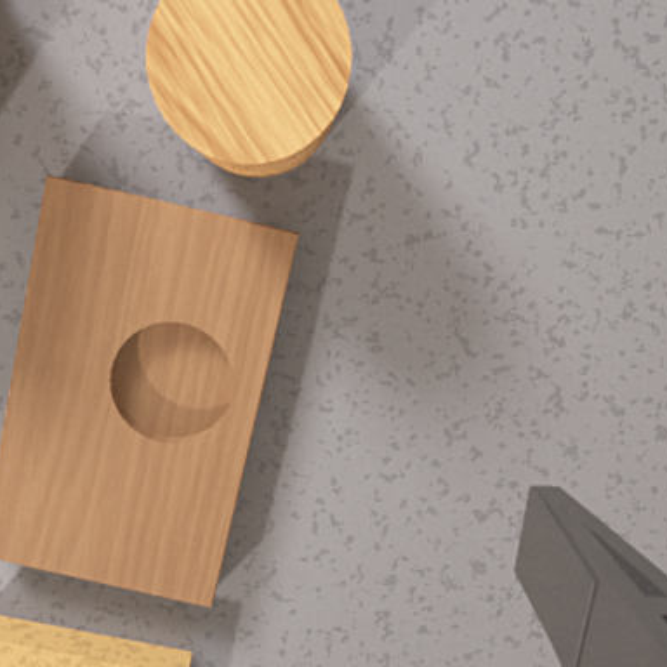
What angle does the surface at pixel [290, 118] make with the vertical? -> 90°
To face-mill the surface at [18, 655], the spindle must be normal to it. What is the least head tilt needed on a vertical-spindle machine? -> 1°
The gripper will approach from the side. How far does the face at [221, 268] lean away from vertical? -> 90°
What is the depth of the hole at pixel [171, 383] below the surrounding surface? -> 0.2 in
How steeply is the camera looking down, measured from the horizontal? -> 80°
